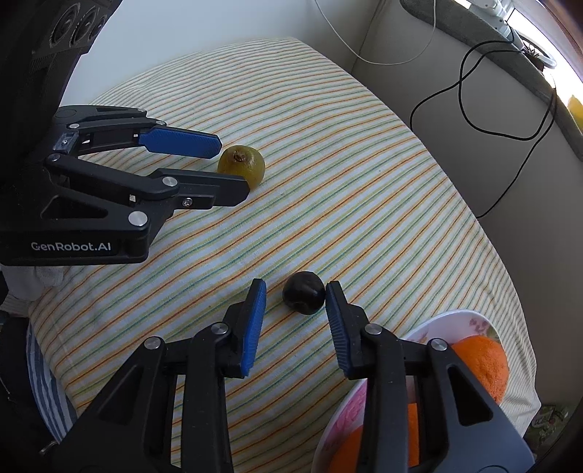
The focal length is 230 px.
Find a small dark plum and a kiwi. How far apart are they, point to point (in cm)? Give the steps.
Small dark plum: pixel (303, 297), depth ≈ 11.3 cm
Kiwi: pixel (241, 166), depth ≈ 12.9 cm
Gap across the image ≈ 8.2 cm
Depth gap = 12.9 - 11.3 = 1.6 cm
Straight-line distance = √(gap across the image² + depth gap²) = √(8.2² + 1.6²) = 8.4 cm
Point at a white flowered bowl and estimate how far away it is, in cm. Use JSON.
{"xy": [437, 323], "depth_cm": 10.2}
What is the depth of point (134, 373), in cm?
4.7
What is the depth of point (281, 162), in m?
0.161
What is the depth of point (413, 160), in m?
0.187
